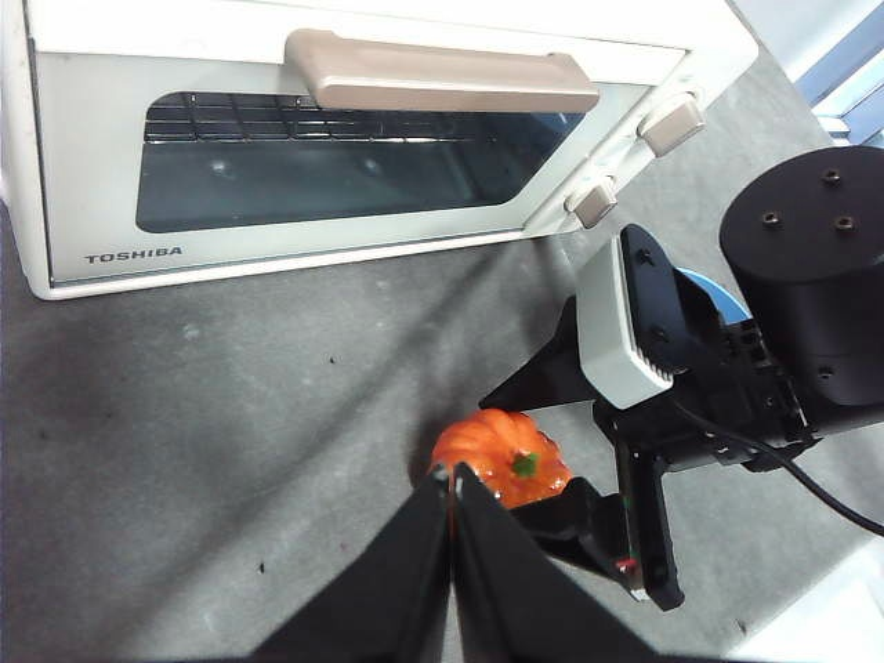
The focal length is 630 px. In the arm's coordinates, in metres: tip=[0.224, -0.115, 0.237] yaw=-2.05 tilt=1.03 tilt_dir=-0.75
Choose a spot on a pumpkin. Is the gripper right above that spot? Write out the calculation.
Pumpkin: at (497, 453)
Where the gripper would land: (265, 640)
Gap right in the image ≈ 0.098 m
Gap up in the image ≈ 0.087 m
Image right, in the arm's axes = (cos(yaw), sin(yaw)) = (cos(-2.05), sin(-2.05)) = (-0.461, -0.887)
Image up, in the arm's axes = (-sin(yaw), cos(yaw)) = (0.887, -0.461)
Move = gap right · image right + gap up · image up = 0.098 · (-0.461, -0.887) + 0.087 · (0.887, -0.461) = (0.032, -0.127) m
Goal = tip + move = (0.224, -0.115) + (0.032, -0.127) = (0.256, -0.242) m
Length of the move = √(0.032² + (-0.127)²) = 0.131 m
Lined up (within 0.02 m)? 0.131 ≥ 0.02, so no
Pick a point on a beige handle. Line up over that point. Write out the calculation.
Beige handle: at (442, 76)
Where the gripper would land: (265, 640)
Gap right in the image ≈ 0.005 m
Gap up in the image ≈ 0.164 m
Image right, in the arm's axes = (cos(yaw), sin(yaw)) = (cos(-2.05), sin(-2.05)) = (-0.461, -0.887)
Image up, in the arm's axes = (-sin(yaw), cos(yaw)) = (0.887, -0.461)
Move = gap right · image right + gap up · image up = 0.005 · (-0.461, -0.887) + 0.164 · (0.887, -0.461) = (0.143, -0.080) m
Goal = tip + move = (0.224, -0.115) + (0.143, -0.080) = (0.367, -0.195) m
Length of the move = √(0.143² + (-0.080)²) = 0.164 m
Already lined up (within 0.02 m)? 0.164 ≥ 0.02, so no
